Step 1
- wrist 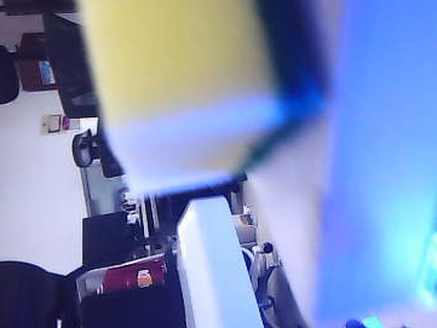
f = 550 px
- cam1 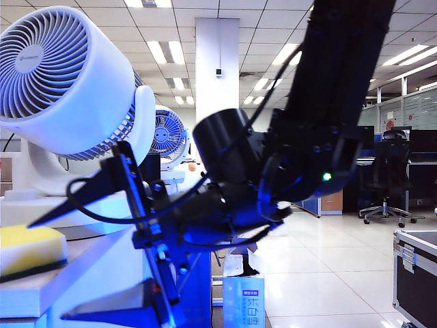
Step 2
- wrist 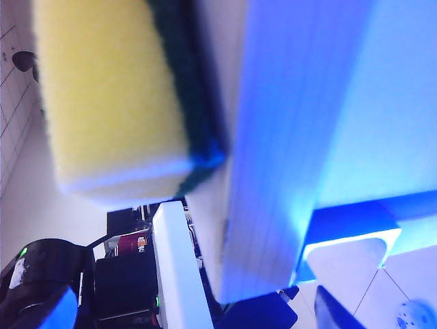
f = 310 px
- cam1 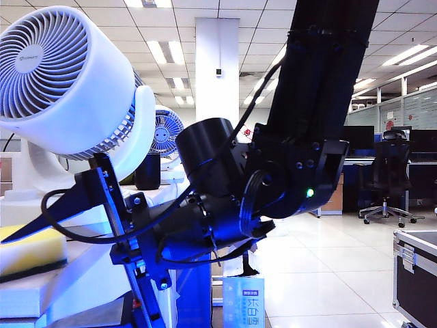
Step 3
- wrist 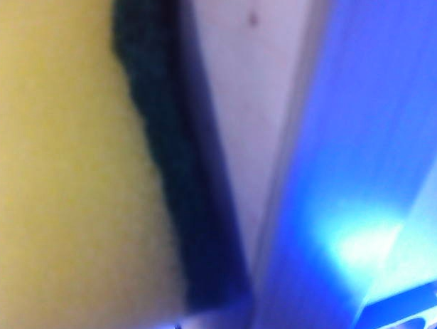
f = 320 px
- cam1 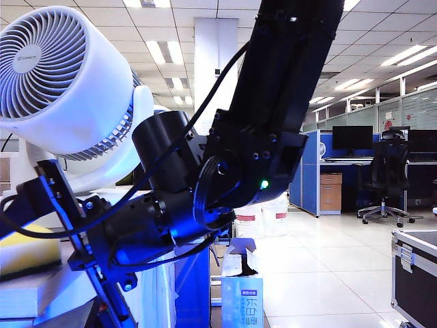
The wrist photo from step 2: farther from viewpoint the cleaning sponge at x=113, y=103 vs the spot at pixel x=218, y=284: the spot at pixel x=218, y=284
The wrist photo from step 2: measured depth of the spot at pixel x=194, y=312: 23.6 centimeters
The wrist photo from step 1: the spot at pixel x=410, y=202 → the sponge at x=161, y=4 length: 5.6 centimeters
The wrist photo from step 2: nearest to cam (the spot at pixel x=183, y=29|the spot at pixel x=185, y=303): the spot at pixel x=183, y=29
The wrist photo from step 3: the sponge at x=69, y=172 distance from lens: 9.3 centimeters
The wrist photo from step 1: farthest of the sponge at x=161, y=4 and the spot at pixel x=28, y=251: the spot at pixel x=28, y=251
